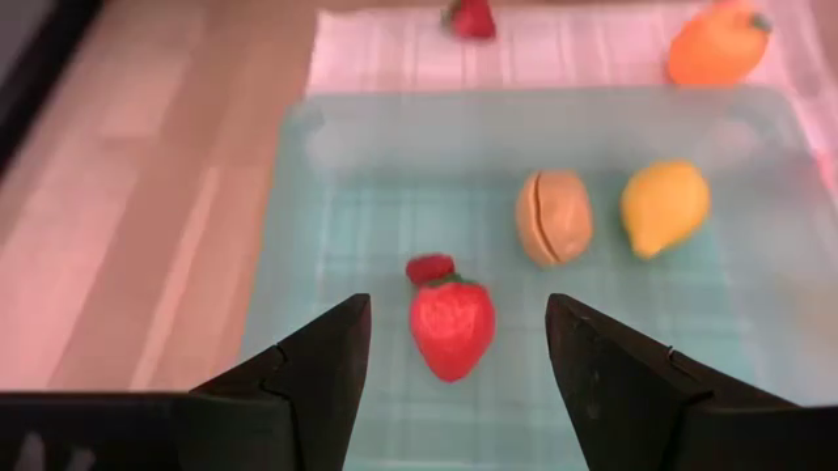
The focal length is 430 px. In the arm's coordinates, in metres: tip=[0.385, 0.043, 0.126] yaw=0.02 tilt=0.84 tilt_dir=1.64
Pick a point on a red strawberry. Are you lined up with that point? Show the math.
Red strawberry: pixel (451, 326)
Going straight down, the gripper lands at: (456, 382)
Gap right in the image ≈ -0.003 m
Gap up in the image ≈ 0.021 m
Image right, in the arm's axes = (cos(yaw), sin(yaw)) = (cos(0.02), sin(0.02)) = (1.000, 0.020)
Image up, in the arm's axes = (-sin(yaw), cos(yaw)) = (-0.020, 1.000)
Move = gap right * image right + gap up * image up = -0.003 * (1.000, 0.020) + 0.021 * (-0.020, 1.000) = (-0.003, 0.021) m
Goal = tip + move = (0.385, 0.043) + (-0.003, 0.021) = (0.382, 0.064) m
Distance to move = sqrt((-0.003)^2 + 0.021^2) = 0.021 m
Lined up (within 0.02 m)? 0.021 >= 0.02, so no
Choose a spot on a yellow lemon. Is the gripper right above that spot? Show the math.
Yellow lemon: pixel (664, 207)
Going straight down, the gripper lands at: (456, 382)
Gap right in the image ≈ 0.111 m
Gap up in the image ≈ 0.083 m
Image right, in the arm's axes = (cos(yaw), sin(yaw)) = (cos(0.02), sin(0.02)) = (1.000, 0.020)
Image up, in the arm's axes = (-sin(yaw), cos(yaw)) = (-0.020, 1.000)
Move = gap right * image right + gap up * image up = 0.111 * (1.000, 0.020) + 0.083 * (-0.020, 1.000) = (0.109, 0.085) m
Goal = tip + move = (0.385, 0.043) + (0.109, 0.085) = (0.494, 0.128) m
Distance to move = sqrt(0.109^2 + 0.085^2) = 0.138 m
Lined up (within 0.02 m)? 0.138 >= 0.02, so no
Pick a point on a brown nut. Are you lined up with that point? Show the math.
Brown nut: pixel (554, 217)
Going straight down, the gripper lands at: (456, 382)
Gap right in the image ≈ 0.054 m
Gap up in the image ≈ 0.079 m
Image right, in the arm's axes = (cos(yaw), sin(yaw)) = (cos(0.02), sin(0.02)) = (1.000, 0.020)
Image up, in the arm's axes = (-sin(yaw), cos(yaw)) = (-0.020, 1.000)
Move = gap right * image right + gap up * image up = 0.054 * (1.000, 0.020) + 0.079 * (-0.020, 1.000) = (0.052, 0.080) m
Goal = tip + move = (0.385, 0.043) + (0.052, 0.080) = (0.437, 0.123) m
Distance to move = sqrt(0.052^2 + 0.080^2) = 0.095 m
Lined up (within 0.02 m)? 0.095 >= 0.02, so no
